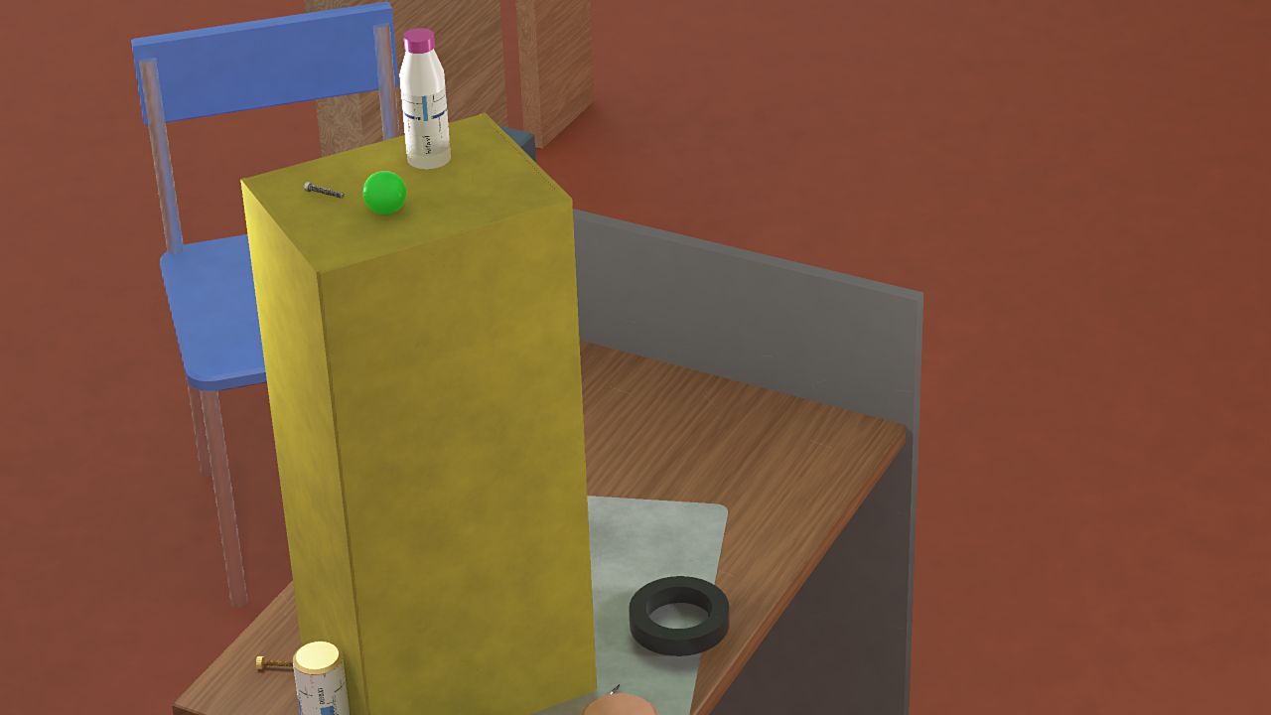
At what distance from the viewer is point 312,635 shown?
9.729 ft

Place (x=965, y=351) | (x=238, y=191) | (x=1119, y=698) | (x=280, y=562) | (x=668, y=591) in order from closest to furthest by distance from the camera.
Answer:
(x=668, y=591) → (x=1119, y=698) → (x=280, y=562) → (x=965, y=351) → (x=238, y=191)

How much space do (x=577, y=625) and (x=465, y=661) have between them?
0.442 ft

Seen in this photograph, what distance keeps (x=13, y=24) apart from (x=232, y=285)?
211.5cm

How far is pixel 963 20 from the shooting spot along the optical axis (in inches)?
239.58

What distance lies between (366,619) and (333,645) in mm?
99

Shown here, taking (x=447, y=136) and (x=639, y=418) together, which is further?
(x=639, y=418)

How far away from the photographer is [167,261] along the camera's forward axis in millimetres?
4437

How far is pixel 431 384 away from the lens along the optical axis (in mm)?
2661

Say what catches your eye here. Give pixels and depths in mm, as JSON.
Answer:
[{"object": "ball", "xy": [384, 193], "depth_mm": 2592}, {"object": "bolt", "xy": [310, 188], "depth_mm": 2657}]

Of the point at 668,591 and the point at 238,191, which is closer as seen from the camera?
the point at 668,591

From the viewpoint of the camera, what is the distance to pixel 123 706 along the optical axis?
4208mm

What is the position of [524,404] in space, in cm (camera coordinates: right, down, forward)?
(-11.3, 4.8, 273.1)

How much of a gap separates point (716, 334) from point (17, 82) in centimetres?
298.0

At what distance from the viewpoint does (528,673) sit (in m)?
2.922

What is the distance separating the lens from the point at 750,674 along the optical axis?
375.4 cm

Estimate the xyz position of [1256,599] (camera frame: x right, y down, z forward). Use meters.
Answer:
(1.010, 0.393, 4.342)

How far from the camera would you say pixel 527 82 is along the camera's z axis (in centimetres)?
557.0
